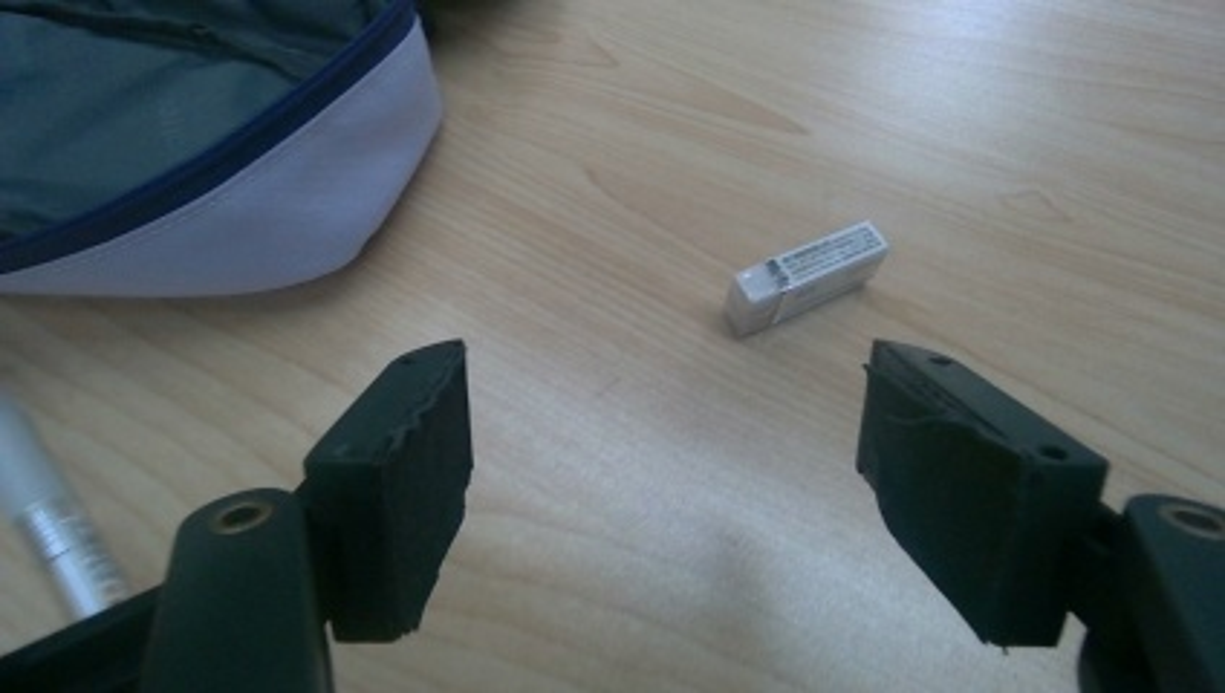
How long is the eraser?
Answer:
4.4 centimeters
